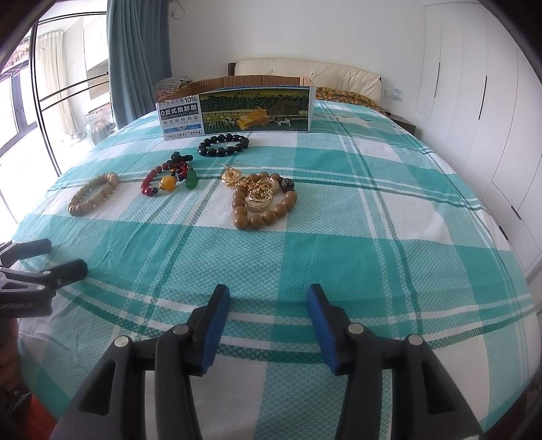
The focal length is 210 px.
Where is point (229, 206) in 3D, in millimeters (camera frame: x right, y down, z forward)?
(-34, -26, 189)

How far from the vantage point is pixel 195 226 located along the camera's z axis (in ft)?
0.561

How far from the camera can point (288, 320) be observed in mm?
114

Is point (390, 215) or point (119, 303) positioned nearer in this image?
point (119, 303)

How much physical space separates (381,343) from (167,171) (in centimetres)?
28.2

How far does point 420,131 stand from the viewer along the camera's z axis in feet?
6.114

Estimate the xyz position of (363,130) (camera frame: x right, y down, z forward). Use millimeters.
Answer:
(201, -216, 362)

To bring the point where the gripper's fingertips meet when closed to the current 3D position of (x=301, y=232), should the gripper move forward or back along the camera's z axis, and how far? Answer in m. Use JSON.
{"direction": "forward", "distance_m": 0.035}

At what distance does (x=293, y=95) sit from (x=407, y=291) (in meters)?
0.316

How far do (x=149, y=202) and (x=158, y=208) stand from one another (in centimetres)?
2.3

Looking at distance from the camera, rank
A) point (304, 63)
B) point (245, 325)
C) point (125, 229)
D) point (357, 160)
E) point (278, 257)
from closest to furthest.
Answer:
point (245, 325), point (278, 257), point (125, 229), point (357, 160), point (304, 63)

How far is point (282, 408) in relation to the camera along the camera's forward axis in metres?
0.077

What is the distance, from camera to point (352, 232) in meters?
0.163

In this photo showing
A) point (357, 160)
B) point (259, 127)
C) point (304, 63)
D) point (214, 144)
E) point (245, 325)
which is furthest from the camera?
point (304, 63)

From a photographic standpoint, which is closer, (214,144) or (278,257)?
(278,257)

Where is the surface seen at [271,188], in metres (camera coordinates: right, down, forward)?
(0.004, -0.043, 0.194)

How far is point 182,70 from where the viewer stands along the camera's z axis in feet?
6.032

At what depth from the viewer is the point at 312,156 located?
0.263 meters

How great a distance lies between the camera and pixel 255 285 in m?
0.131

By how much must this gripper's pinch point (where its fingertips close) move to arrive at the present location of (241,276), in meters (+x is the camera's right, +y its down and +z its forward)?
(-0.018, -0.009, 0.007)

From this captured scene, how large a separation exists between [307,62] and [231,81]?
1.974m

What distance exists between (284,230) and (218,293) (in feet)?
0.265

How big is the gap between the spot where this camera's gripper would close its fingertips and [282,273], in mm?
16

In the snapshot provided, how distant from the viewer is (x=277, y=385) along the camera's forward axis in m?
0.087

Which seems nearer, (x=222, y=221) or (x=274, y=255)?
(x=274, y=255)

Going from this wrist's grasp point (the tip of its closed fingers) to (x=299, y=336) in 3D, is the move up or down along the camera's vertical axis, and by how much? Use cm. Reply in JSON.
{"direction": "down", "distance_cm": 2.1}

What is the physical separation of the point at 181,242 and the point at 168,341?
0.104m
